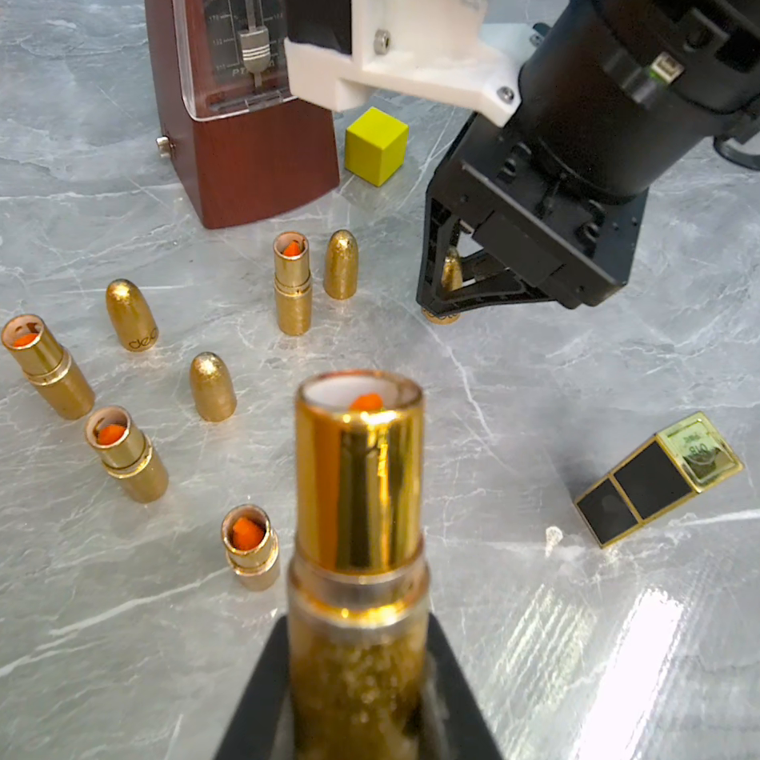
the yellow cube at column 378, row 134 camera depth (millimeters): 339
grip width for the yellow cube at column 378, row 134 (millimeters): 41
